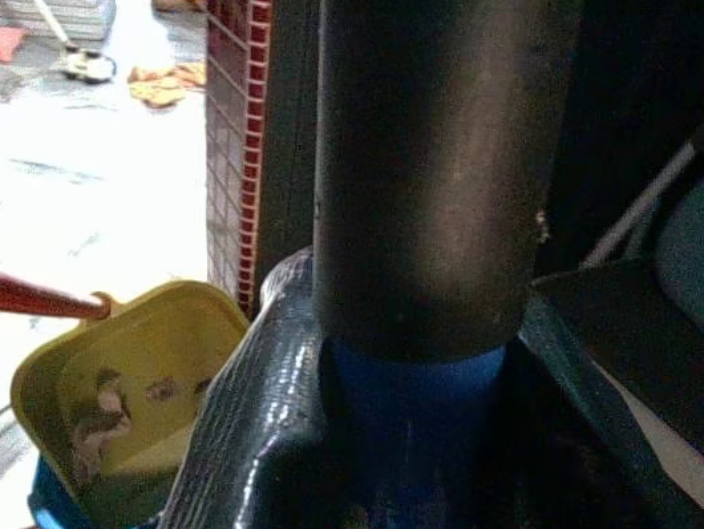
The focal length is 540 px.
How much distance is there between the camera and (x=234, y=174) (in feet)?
2.16

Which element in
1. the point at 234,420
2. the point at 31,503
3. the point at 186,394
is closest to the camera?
the point at 234,420

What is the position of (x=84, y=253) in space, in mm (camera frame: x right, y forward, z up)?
(-637, 1274, 27)

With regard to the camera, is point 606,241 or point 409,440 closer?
point 409,440

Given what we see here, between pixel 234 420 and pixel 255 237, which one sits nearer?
pixel 234 420

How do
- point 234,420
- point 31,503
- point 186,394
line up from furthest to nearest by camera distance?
point 186,394, point 31,503, point 234,420

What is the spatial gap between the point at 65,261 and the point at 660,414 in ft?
3.95

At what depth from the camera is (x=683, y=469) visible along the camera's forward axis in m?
0.57

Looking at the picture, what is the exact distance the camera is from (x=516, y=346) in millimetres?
65

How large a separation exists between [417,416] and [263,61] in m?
0.53

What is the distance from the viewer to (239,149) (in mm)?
623

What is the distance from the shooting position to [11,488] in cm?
84.5

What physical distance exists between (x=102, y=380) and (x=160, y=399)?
0.08 meters

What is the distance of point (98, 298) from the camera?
25.66 inches

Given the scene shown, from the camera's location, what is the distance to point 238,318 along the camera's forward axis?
0.71 metres

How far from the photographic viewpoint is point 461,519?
7.0 centimetres

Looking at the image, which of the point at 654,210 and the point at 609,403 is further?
the point at 654,210

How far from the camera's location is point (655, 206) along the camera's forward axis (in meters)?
0.80

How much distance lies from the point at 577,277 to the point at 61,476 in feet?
2.38

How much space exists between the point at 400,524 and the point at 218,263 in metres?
0.78

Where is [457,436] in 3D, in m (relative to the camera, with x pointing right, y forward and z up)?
(0.012, 0.064, -0.020)

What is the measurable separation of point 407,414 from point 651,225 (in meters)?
0.87

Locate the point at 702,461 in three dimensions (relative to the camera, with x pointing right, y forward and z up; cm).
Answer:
(35.0, 55.6, -19.7)
